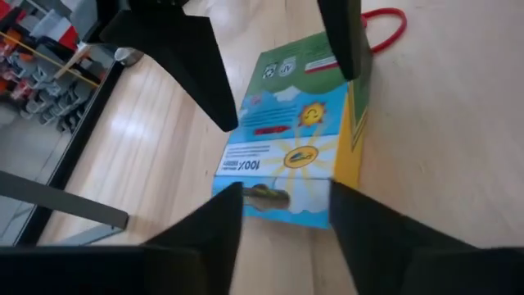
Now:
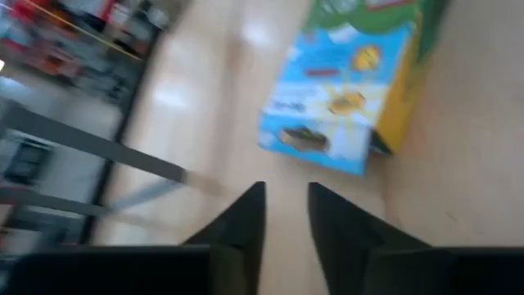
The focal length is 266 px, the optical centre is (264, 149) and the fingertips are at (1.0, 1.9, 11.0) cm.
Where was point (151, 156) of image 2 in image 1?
[90, 200]
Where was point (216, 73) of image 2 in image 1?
[172, 112]
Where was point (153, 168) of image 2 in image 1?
[90, 213]
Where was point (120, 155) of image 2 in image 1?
[55, 199]
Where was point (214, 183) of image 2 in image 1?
[157, 227]
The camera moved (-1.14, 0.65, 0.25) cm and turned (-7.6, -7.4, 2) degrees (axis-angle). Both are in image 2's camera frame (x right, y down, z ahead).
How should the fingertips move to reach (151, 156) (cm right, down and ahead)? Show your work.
Same point in image 1: (90, 200)
Lens distortion: small, but the parallax is too slight for a reliable depth
Estimated depth: about 22.5 cm
Right of the camera = (x - centre x) * depth / focal length = (151 - 264) * 22.5 / 266 = -9.6 cm
Down from the camera = (y - centre y) * depth / focal length = (156 - 149) * 22.5 / 266 = 0.6 cm
Offset = (right, down, depth) - fingertips = (-9.6, 0.6, 22.5) - (1.0, 1.9, 11.0) = (-10.6, -1.3, 11.5) cm
Would closing now pinch that exact spot? no
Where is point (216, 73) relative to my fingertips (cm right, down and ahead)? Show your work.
Same point in image 1: (172, 112)
Lens distortion: small
Corrected for the turn = (172, 112) rotated by (7.6, 7.4, -2) degrees = (205, 80)
Parallax in x = 205 - 216 = -11 px
Pixels from centre = 205 - 264 = -59 px
Depth = (focal length * move right - pixels from centre * move ahead) / parallax = (266 * (-1.14) - (-59) * 0.25) / (-11) = (-303.24 - (-14.75)) / (-11) = -288.49 / (-11) = 26.2 cm
Right of the camera = (x - centre x) * depth / focal length = (216 - 264) * 26.2 / 266 = -4.7 cm
Down from the camera = (y - centre y) * depth / focal length = (73 - 149) * 26.2 / 266 = -7.5 cm
Offset = (right, down, depth) - fingertips = (-4.7, -7.5, 26.2) - (1.0, 1.9, 11.0) = (-5.7, -9.4, 15.2) cm
Would closing now pinch that exact spot? no
